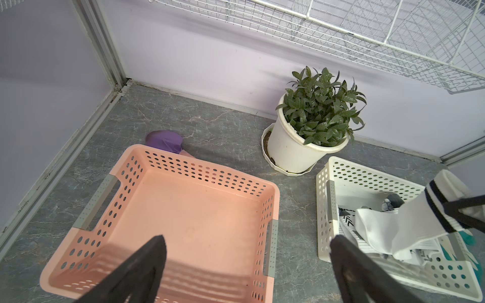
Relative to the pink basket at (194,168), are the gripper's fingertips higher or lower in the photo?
Lower
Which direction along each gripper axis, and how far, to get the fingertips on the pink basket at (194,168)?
Left by 102 mm, down by 102 mm and forward by 233 mm
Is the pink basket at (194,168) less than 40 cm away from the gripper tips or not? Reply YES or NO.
YES
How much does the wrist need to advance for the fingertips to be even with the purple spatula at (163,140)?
Approx. 314 mm
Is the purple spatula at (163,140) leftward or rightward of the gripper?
Left
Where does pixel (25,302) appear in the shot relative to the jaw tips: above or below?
Below
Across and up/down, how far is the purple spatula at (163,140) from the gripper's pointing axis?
Left by 195 mm and down by 80 mm
